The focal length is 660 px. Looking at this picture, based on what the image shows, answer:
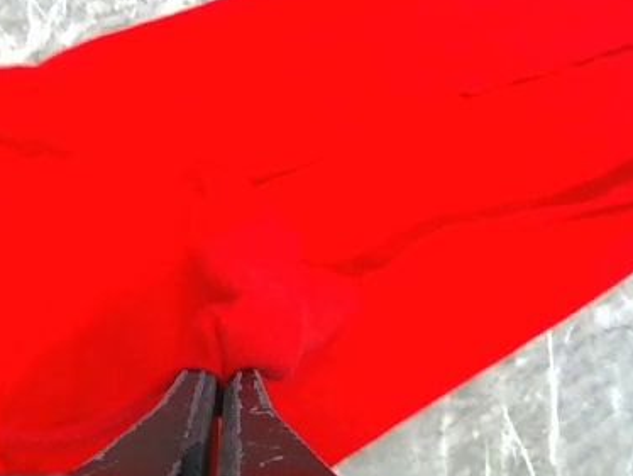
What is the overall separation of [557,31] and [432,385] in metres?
0.263

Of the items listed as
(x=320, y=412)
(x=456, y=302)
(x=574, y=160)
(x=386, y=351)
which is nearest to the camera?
(x=320, y=412)

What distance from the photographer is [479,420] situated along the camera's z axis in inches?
15.78

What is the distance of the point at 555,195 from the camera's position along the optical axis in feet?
1.493

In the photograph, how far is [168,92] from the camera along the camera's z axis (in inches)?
13.90

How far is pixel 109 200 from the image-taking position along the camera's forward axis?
32.8 centimetres

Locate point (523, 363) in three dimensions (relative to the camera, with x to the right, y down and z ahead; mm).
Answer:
(129, 79, 423)

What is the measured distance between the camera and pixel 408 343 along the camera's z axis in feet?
1.269

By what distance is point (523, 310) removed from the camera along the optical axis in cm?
42.7

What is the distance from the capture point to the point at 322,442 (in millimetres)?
353

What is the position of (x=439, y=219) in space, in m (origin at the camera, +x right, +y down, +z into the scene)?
(0.074, -0.011, 0.413)

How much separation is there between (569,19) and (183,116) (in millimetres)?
291

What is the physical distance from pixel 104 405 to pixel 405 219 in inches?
8.03

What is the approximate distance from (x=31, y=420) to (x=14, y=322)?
4.7cm

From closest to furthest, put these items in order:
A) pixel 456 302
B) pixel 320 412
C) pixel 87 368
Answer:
pixel 87 368 → pixel 320 412 → pixel 456 302

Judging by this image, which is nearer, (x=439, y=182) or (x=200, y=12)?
(x=200, y=12)

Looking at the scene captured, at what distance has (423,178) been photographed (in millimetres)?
414

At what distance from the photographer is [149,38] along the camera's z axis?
1.166ft

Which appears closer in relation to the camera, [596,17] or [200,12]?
[200,12]

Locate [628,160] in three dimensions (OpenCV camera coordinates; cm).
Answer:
(21.7, -5.3, 48.9)

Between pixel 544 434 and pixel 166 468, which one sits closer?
pixel 166 468

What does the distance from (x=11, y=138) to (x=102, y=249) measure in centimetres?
6.9
